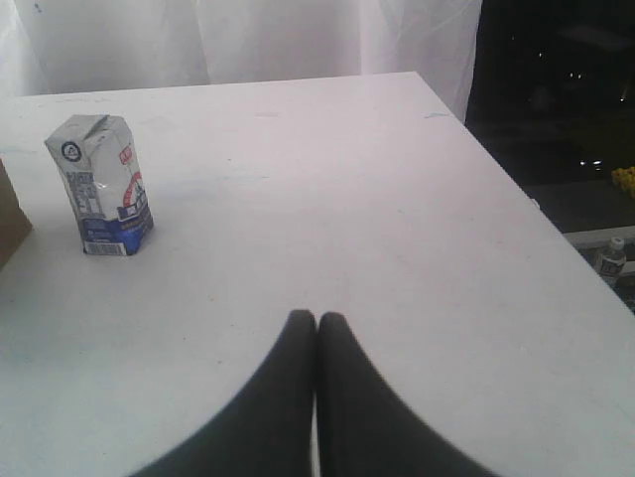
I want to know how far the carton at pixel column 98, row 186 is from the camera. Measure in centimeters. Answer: roughly 36.2 cm
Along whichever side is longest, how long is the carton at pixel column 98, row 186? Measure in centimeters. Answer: roughly 11.4 cm
